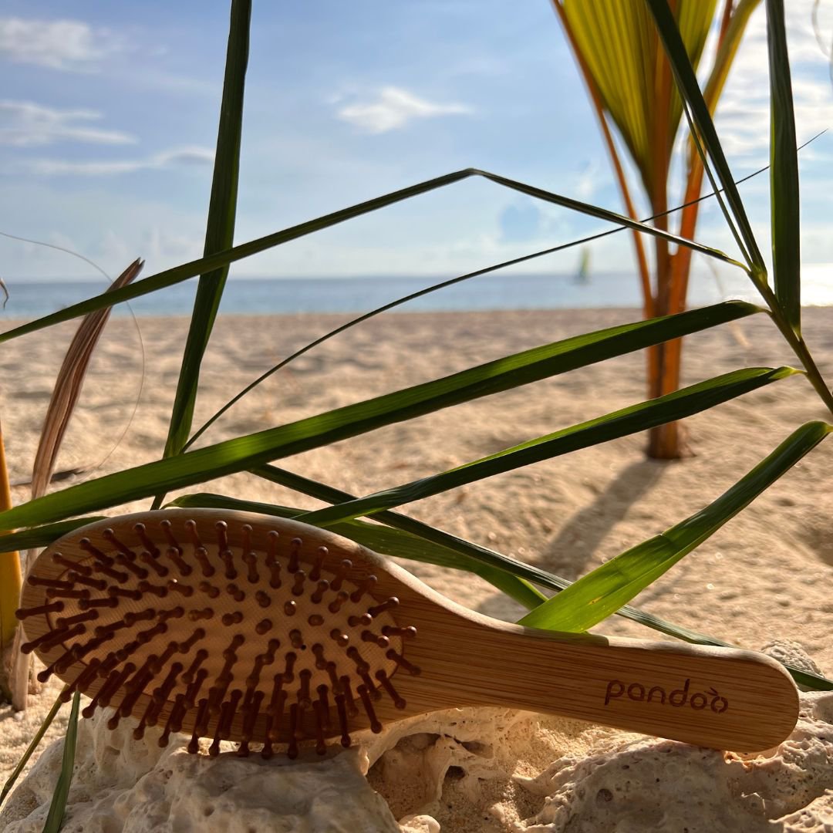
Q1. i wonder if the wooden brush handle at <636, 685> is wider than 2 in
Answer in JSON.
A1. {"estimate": false}

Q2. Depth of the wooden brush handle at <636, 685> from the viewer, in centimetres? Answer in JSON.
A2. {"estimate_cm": 28.6}

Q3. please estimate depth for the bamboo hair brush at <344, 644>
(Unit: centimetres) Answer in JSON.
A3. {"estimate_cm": 26.4}

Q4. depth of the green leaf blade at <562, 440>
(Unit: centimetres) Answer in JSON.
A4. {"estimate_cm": 27.3}

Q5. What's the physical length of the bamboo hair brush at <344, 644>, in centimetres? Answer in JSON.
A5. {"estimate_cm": 17.1}

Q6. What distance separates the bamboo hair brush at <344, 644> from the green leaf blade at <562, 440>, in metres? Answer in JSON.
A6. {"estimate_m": 0.066}

